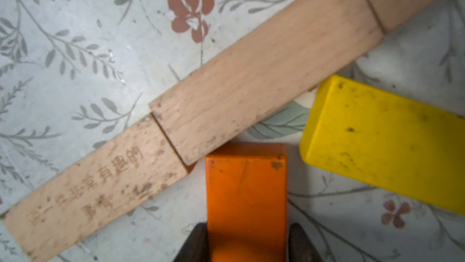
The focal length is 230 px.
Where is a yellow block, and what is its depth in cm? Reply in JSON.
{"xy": [433, 159], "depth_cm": 7.7}
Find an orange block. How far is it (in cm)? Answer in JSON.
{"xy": [247, 188], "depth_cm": 8.2}
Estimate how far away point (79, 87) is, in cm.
9.6
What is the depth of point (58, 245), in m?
0.09
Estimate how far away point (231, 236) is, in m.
0.09
